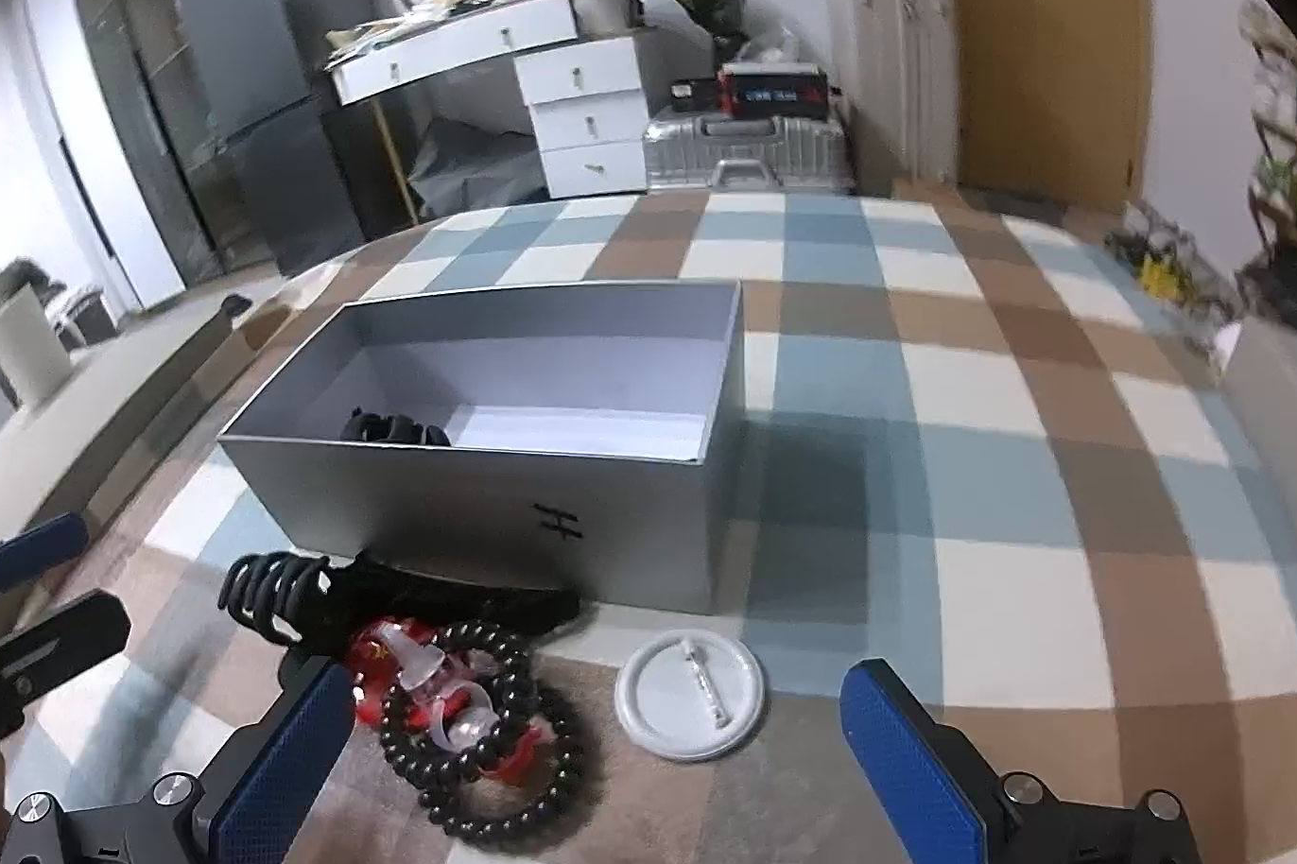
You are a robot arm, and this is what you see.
Operator: The checked cloth at <914, 442> or the white round badge at <694, 703>: which one is nearer the camera?
A: the white round badge
B: the checked cloth
Robot: A: the white round badge
Operator: I need the width of the white round badge at <694, 703>.
A: 4.4 cm
B: 2.2 cm
Robot: A: 4.4 cm
